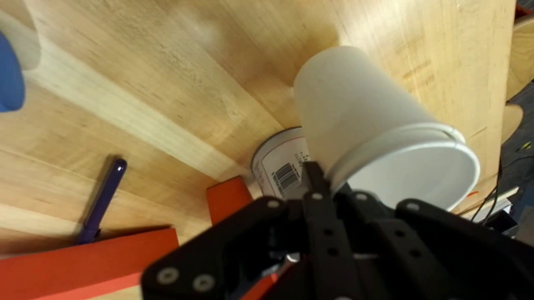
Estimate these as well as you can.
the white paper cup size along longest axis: 13 cm
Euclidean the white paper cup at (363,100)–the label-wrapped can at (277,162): 10 cm
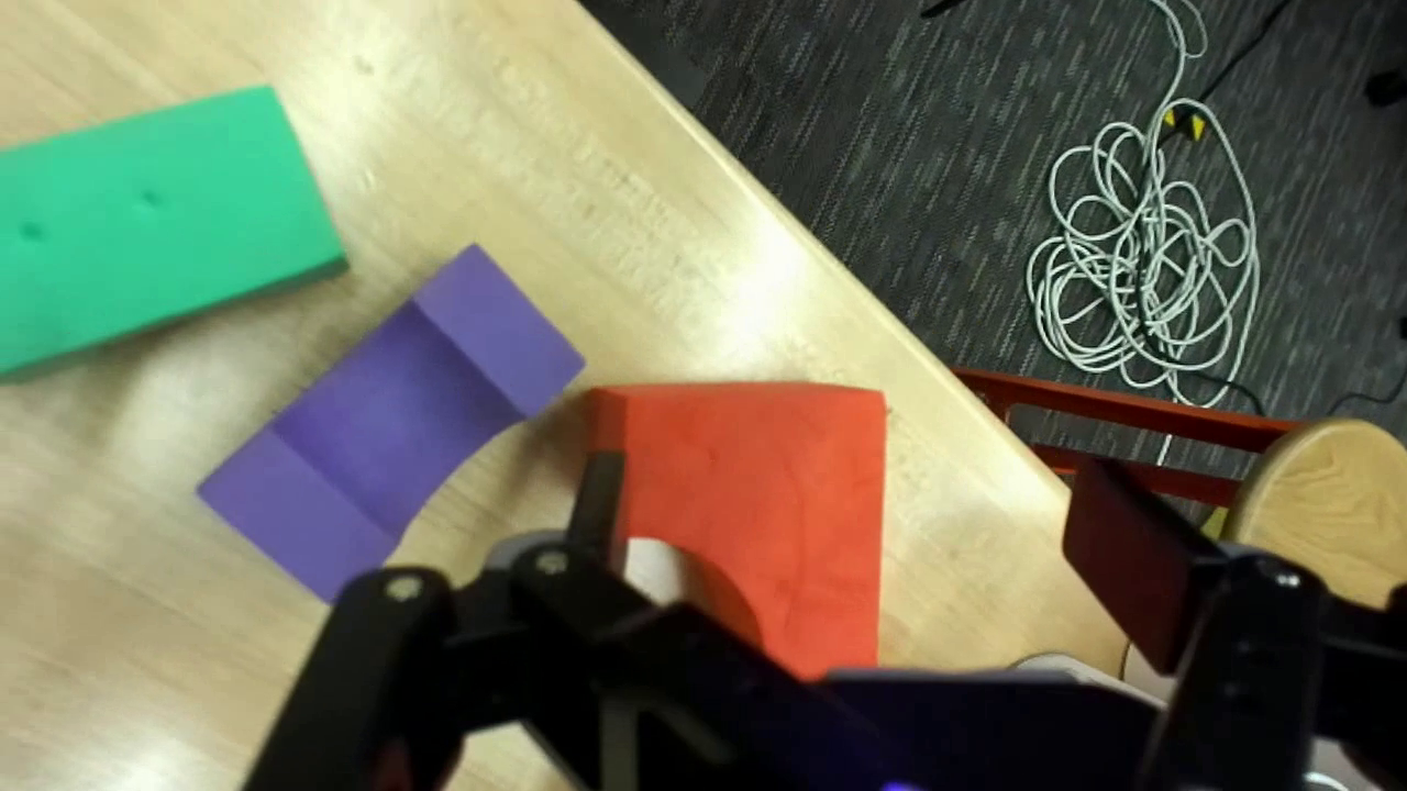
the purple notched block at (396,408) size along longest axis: 8 cm
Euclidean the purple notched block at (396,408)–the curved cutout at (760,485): 9 cm
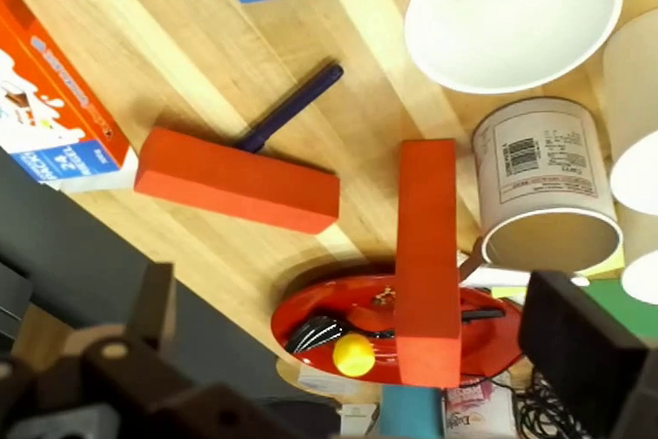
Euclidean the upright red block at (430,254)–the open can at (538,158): 8 cm
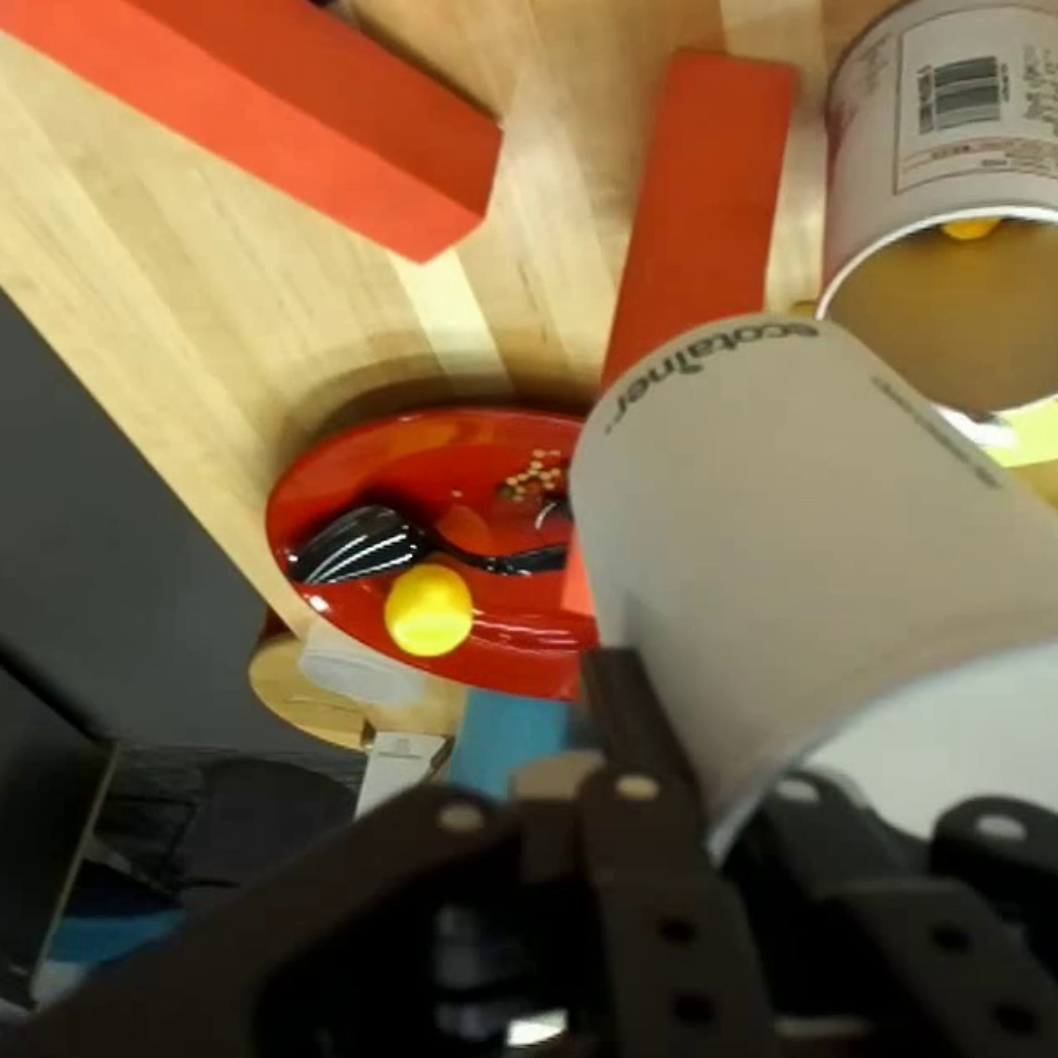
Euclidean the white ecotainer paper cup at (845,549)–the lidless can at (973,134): 20 cm
